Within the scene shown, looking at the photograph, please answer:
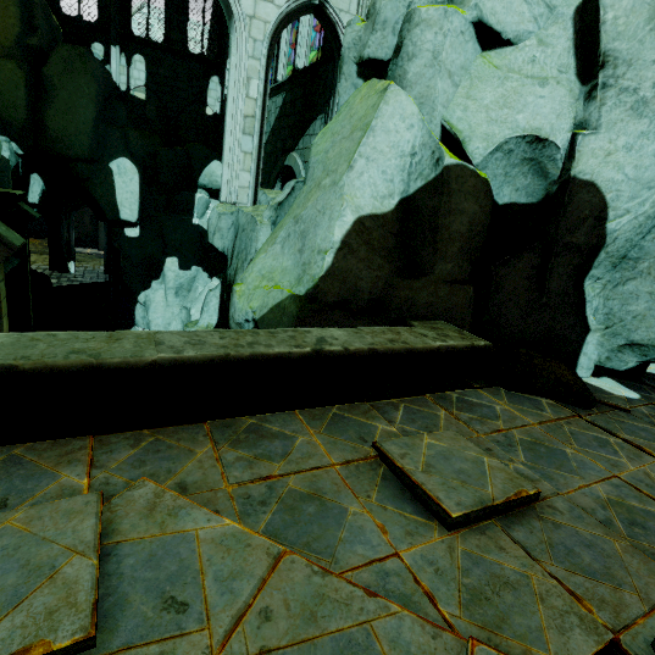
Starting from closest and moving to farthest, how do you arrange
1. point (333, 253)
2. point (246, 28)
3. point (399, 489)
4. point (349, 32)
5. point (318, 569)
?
point (318, 569) → point (399, 489) → point (333, 253) → point (349, 32) → point (246, 28)

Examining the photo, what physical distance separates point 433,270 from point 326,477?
370 centimetres

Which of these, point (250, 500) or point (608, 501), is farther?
point (608, 501)

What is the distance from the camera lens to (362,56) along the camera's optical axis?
6067mm

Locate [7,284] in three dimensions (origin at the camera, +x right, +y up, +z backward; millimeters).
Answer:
(-9958, 1351, -12085)

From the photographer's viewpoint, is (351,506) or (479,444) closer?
(351,506)

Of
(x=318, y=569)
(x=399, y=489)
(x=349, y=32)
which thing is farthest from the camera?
(x=349, y=32)

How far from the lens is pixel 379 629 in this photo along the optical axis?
2.15 metres

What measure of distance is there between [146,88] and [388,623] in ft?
86.9

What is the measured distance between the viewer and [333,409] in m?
4.38

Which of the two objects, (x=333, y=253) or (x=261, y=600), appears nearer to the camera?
(x=261, y=600)

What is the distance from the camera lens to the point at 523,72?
18.3 feet

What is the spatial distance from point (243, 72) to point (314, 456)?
923cm

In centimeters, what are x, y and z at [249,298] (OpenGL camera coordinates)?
(-134, 51, -667)

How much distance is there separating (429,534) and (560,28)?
6.86 metres

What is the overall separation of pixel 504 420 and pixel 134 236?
21.3 metres

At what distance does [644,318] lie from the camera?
5.98 m

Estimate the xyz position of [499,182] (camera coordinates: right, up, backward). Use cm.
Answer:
(269, 228, -606)

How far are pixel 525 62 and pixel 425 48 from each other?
153 cm

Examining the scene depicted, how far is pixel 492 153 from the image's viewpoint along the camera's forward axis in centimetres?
571

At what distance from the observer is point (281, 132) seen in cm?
1458

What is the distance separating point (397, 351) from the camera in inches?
177

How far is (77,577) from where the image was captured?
81.4 inches
